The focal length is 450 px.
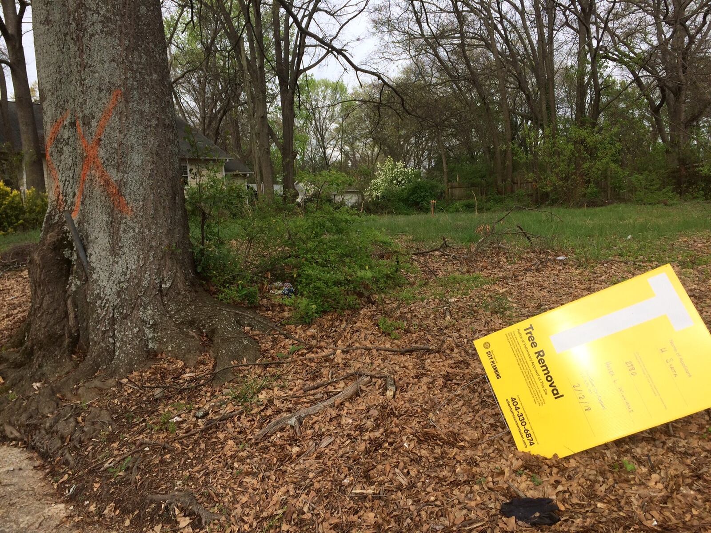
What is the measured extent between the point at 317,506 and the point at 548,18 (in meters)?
24.9

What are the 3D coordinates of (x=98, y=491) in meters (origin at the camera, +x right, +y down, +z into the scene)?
(-1.66, 1.45, 2.91)

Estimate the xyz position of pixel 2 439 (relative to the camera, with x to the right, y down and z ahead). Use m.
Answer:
(-2.79, 1.37, 3.57)

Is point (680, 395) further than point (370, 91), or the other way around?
point (370, 91)

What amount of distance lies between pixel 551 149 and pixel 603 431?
19.1m

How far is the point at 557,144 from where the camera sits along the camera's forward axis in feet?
61.3

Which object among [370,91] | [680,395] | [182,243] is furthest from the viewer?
[370,91]

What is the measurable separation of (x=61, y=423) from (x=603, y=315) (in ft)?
12.7

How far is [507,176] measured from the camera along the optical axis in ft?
85.7

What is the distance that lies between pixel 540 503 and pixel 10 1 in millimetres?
18726

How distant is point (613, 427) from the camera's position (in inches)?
91.7

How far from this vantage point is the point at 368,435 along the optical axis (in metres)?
2.98

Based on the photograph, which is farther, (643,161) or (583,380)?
(643,161)

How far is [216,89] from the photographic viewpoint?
28734 millimetres

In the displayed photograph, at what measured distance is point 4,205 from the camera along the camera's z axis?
40.0 feet

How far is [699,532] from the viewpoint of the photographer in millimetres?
1994

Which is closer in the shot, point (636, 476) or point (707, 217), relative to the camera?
point (636, 476)

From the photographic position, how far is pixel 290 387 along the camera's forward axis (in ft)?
11.9

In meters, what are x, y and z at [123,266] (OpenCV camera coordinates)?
(-2.07, 0.00, 4.02)

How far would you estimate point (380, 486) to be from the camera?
8.47 ft

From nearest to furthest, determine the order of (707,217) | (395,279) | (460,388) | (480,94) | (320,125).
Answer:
(460,388), (395,279), (707,217), (480,94), (320,125)

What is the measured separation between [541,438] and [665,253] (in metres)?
6.25

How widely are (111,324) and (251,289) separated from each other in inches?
53.9
